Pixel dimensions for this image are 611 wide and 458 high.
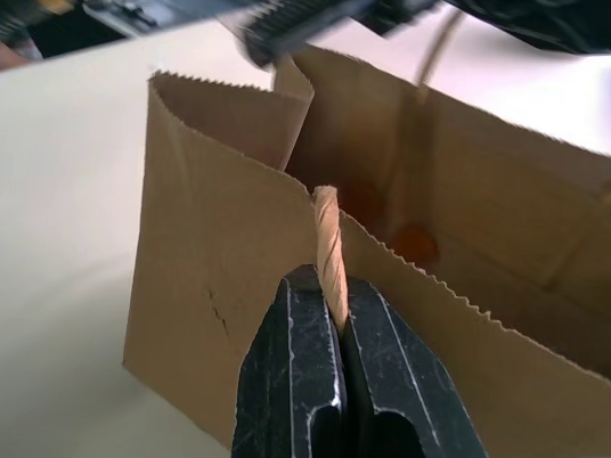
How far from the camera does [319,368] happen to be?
62mm

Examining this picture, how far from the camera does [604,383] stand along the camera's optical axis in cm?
7.7

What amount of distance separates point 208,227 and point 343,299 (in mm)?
55

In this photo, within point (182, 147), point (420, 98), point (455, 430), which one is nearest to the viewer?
point (455, 430)

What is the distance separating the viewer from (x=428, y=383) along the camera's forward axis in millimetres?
62

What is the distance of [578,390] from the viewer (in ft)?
0.25

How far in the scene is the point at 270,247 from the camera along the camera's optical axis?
0.347ft

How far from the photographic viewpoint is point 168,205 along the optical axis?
0.412ft

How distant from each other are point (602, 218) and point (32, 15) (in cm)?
23.5

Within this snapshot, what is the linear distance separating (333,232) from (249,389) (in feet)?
0.11

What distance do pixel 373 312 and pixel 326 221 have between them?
2.0 cm

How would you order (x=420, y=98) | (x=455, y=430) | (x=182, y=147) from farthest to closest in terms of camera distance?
(x=420, y=98)
(x=182, y=147)
(x=455, y=430)

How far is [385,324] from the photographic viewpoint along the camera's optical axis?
0.07 metres

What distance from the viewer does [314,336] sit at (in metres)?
0.07

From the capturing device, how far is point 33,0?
18.3 cm

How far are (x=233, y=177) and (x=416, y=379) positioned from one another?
6.2 centimetres

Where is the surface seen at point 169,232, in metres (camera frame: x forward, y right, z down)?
(0.131, -0.040, 0.001)

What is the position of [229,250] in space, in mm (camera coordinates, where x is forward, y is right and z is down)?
(116, -20, 6)

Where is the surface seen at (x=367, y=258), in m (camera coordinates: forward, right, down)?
(0.094, 0.013, 0.006)

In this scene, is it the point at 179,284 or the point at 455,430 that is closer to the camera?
the point at 455,430

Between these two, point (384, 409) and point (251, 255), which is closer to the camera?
point (384, 409)

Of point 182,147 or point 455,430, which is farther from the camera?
point 182,147

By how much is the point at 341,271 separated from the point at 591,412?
1.88 inches
